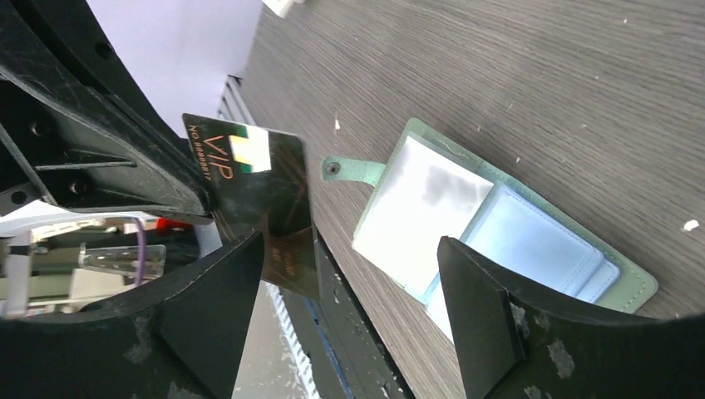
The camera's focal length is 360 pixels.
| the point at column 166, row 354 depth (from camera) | 3.0 inches |
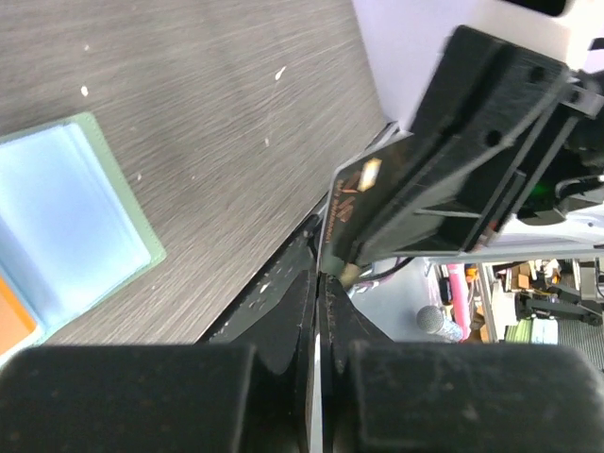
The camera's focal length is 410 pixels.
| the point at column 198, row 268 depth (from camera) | 12.9 inches |
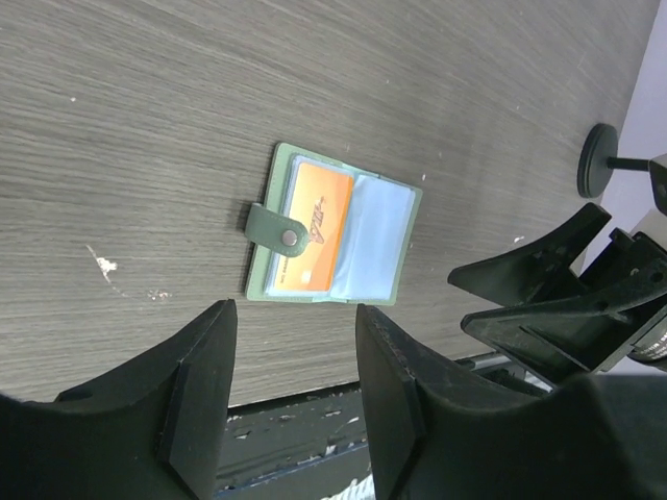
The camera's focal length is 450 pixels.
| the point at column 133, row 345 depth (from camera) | 9.7 inches |
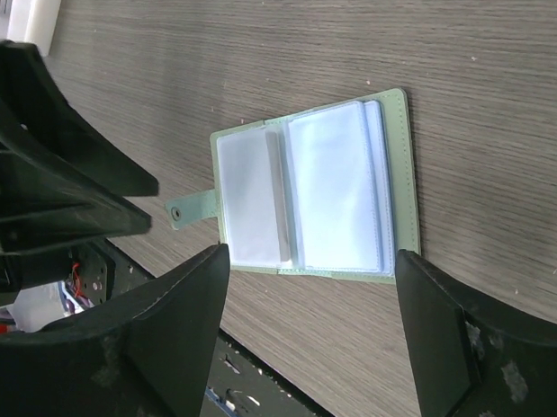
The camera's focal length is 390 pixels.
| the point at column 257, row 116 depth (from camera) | 10.7 inches |
